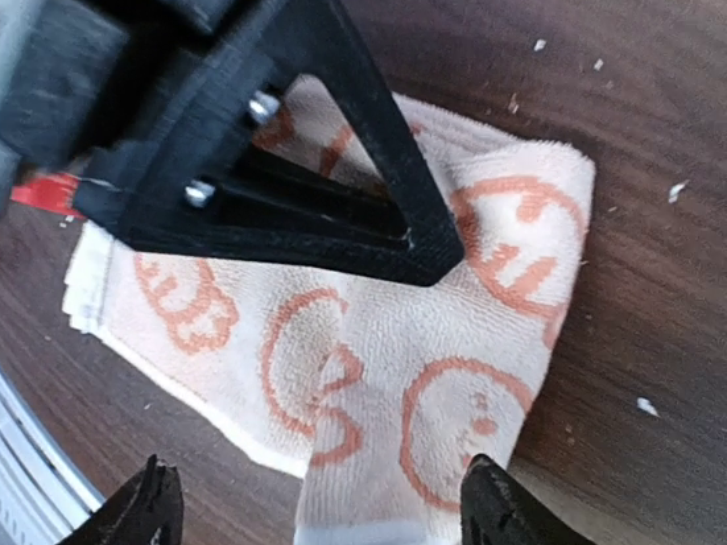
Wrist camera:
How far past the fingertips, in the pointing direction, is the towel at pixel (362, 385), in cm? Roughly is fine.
approximately 3 centimetres

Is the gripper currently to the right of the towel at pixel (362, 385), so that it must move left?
no

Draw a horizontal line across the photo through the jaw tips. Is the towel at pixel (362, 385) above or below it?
above

